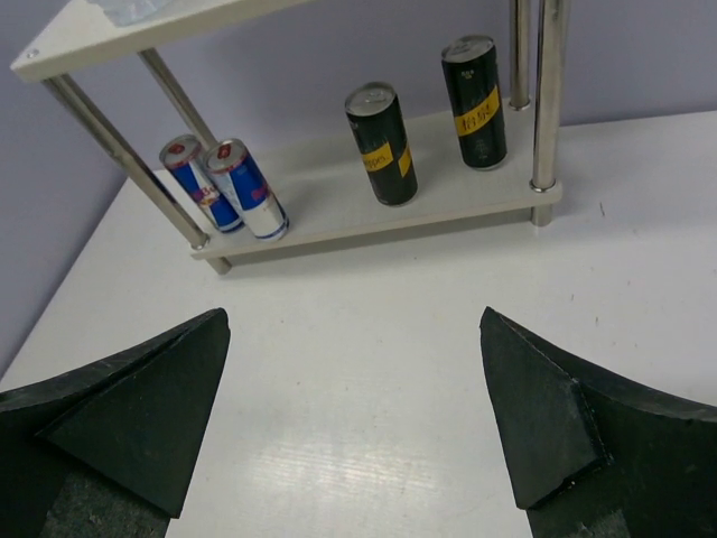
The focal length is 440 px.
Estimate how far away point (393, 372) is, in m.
0.505
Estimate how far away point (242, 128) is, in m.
0.755
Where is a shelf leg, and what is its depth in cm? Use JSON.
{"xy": [65, 90], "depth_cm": 42.3}
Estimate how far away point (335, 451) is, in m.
0.472
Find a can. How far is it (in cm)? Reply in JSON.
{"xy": [374, 117], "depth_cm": 44.8}
